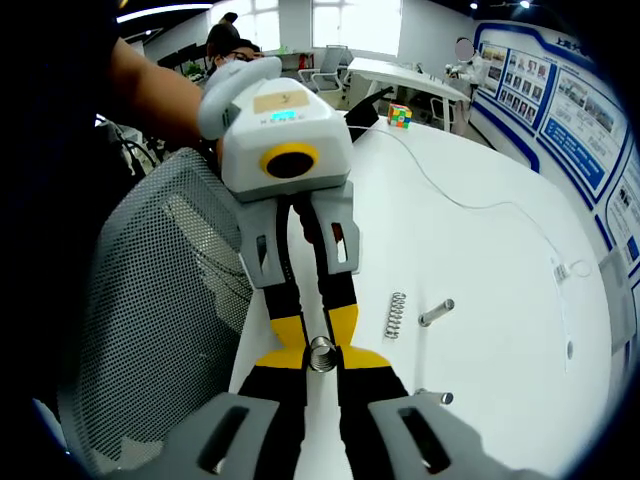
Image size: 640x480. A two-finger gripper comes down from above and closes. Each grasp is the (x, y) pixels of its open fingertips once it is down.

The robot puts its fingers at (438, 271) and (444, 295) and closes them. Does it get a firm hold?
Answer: No

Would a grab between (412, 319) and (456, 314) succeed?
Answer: Yes

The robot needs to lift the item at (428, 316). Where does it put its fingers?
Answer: [[434, 298], [436, 330]]

